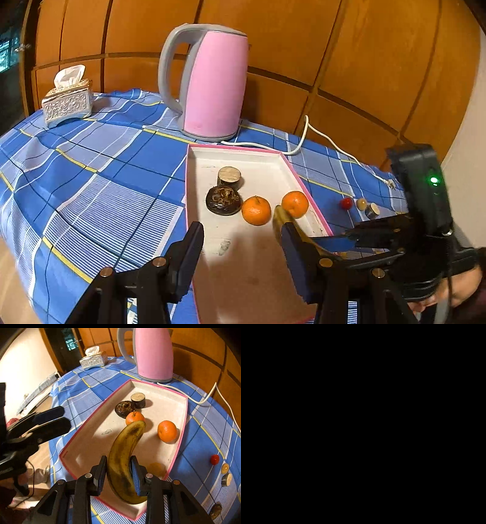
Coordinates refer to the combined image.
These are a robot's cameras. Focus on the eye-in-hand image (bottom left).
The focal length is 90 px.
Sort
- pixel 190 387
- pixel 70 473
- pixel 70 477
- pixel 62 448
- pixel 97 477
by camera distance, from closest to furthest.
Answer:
pixel 97 477 < pixel 70 473 < pixel 70 477 < pixel 62 448 < pixel 190 387

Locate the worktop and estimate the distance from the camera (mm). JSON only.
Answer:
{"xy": [195, 442], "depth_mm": 157}

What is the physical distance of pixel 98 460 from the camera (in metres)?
0.18

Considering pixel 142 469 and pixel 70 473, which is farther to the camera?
pixel 70 473

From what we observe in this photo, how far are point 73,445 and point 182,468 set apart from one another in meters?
0.23

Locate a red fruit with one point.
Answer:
(215,459)

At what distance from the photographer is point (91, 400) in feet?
0.95

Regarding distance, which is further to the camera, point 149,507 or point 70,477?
point 70,477

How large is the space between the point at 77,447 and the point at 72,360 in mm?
2989

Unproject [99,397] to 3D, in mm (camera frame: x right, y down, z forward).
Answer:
(-62, -117, 287)

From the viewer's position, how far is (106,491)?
5.61 inches

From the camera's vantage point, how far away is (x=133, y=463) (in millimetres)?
100

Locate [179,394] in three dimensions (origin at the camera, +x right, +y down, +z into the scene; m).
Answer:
(0.166, -0.106, 0.197)

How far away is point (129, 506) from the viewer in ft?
0.40

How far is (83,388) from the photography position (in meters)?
0.35

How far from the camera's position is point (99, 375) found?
402 mm

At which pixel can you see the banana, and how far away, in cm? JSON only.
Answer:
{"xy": [124, 460], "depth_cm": 10.4}

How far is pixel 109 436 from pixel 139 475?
0.428ft

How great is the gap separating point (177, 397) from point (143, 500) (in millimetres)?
252

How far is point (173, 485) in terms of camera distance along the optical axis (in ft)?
0.20
